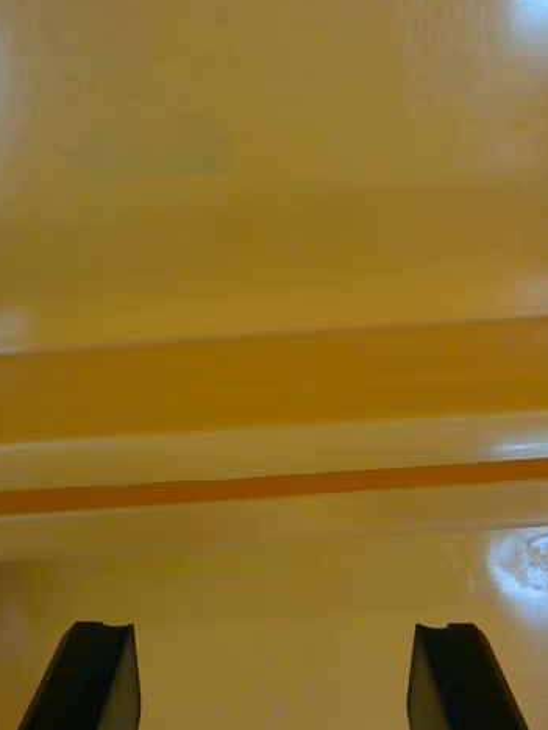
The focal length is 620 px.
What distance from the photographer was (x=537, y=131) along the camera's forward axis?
0.20 metres

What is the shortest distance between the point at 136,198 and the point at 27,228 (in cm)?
4.0

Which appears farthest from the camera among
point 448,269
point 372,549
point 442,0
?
point 372,549

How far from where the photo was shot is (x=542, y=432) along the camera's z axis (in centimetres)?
16.7

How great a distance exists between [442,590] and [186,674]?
4.70 inches

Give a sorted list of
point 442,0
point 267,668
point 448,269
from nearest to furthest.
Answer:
point 442,0
point 448,269
point 267,668

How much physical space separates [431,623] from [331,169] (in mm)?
193

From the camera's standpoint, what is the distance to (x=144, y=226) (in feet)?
0.69

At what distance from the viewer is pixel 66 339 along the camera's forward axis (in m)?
0.23

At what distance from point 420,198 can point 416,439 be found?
3.35 inches

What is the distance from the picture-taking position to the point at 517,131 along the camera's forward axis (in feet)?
0.64

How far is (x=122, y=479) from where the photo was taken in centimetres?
17.2

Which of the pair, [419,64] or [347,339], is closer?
[419,64]

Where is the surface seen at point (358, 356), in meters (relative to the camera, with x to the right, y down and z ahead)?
(0.028, -0.003, 0.205)

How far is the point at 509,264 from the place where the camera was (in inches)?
8.36

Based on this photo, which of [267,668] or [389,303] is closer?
[389,303]

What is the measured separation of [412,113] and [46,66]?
0.12 metres

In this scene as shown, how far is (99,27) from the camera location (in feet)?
0.61

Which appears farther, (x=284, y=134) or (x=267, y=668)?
(x=267, y=668)

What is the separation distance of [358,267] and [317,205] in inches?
1.02

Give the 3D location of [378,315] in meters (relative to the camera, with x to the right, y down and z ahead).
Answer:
(0.037, -0.018, 0.220)

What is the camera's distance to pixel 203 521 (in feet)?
0.57

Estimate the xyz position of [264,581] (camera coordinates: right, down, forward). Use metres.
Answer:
(-0.004, 0.090, 0.260)
